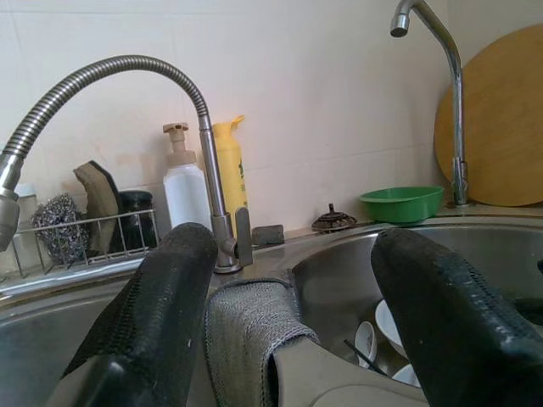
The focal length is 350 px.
1. The grey cloth near (x=250, y=335) is how far from the camera (inches)?
11.6in.
2. The spot at (x=333, y=33) is how far from the camera (inches)?
23.7in.
3. The spot at (x=13, y=136) is how far from the camera (inches)?
10.1in.
